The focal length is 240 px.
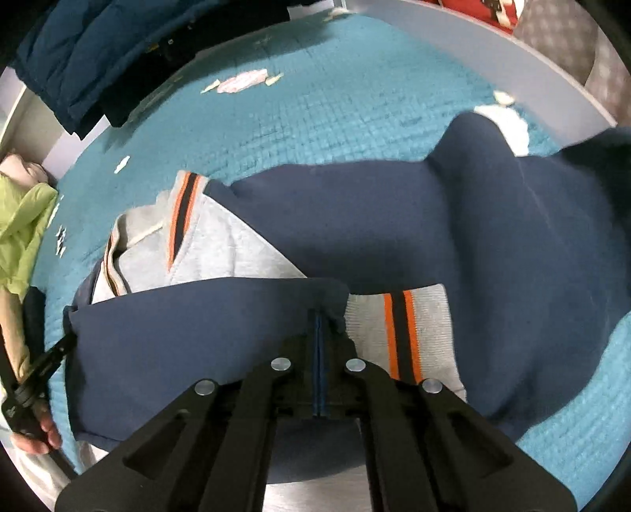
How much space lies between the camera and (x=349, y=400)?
0.068 meters

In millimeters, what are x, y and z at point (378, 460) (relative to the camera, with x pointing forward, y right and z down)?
(41, 15, 47)

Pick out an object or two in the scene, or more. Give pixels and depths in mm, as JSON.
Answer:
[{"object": "teal quilted bedspread", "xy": [335, 106], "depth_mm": 205}, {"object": "striped cuff", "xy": [400, 330], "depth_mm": 108}]

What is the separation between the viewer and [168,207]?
176 mm

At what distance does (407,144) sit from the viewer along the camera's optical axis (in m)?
0.167

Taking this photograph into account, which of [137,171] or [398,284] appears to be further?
[137,171]

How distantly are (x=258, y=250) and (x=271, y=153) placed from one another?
0.099 m

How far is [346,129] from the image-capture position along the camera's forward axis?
0.617 feet

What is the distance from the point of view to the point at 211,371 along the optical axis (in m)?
0.123

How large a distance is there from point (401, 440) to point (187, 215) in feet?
0.619

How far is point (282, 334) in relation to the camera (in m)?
0.120

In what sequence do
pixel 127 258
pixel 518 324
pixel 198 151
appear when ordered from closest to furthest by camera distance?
1. pixel 518 324
2. pixel 127 258
3. pixel 198 151

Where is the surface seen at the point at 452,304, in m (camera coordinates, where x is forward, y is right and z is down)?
(0.106, 0.068, 0.024)

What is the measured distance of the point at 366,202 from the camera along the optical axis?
146 millimetres

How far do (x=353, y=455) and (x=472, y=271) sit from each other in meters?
0.108

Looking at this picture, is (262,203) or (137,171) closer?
(262,203)

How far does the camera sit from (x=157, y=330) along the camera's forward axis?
14.1 cm

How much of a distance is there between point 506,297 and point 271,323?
0.121 m
